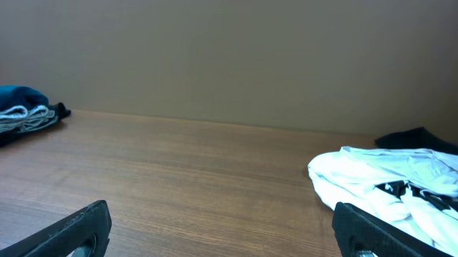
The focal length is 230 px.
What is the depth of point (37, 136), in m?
0.563
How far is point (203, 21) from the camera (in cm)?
54.5
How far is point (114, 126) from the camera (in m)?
0.629
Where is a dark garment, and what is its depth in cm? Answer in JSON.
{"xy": [16, 96], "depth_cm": 54.4}
